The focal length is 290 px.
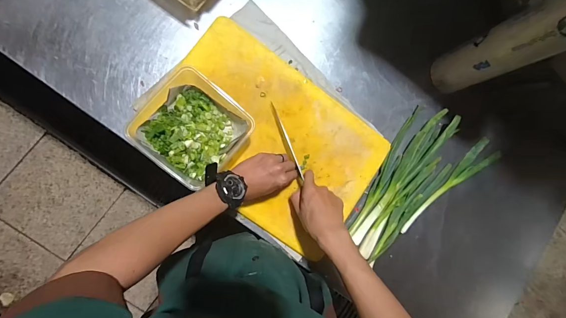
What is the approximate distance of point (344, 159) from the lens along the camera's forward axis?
0.607 m

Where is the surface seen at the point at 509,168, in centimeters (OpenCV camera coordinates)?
(51.4, 2.1, 66.4)

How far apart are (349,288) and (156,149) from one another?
0.389m

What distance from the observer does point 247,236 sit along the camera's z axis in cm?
55.7

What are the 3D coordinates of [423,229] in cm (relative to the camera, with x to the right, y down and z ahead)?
(30.8, 15.3, 64.2)

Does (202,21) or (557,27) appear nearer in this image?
(557,27)

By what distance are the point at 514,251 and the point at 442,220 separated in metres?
0.208

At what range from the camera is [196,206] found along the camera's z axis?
396 mm

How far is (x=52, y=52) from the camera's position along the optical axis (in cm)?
52.7

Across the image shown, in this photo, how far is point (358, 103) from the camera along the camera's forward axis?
62.9 cm

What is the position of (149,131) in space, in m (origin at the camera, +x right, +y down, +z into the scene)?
(-0.231, -0.049, 0.510)

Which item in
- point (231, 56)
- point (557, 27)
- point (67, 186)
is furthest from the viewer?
point (67, 186)

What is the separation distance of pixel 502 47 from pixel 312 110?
1.120 ft

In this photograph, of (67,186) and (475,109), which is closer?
(475,109)

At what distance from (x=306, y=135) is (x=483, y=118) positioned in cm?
42.2

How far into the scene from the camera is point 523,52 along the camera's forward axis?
0.469 m

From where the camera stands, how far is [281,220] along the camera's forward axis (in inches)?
22.71

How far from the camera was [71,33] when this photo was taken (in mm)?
536

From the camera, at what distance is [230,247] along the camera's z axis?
518 millimetres

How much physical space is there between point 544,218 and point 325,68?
0.612m

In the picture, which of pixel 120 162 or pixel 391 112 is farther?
pixel 120 162

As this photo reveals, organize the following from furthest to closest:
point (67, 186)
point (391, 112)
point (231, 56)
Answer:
1. point (67, 186)
2. point (391, 112)
3. point (231, 56)

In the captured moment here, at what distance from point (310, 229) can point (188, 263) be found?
0.676 feet
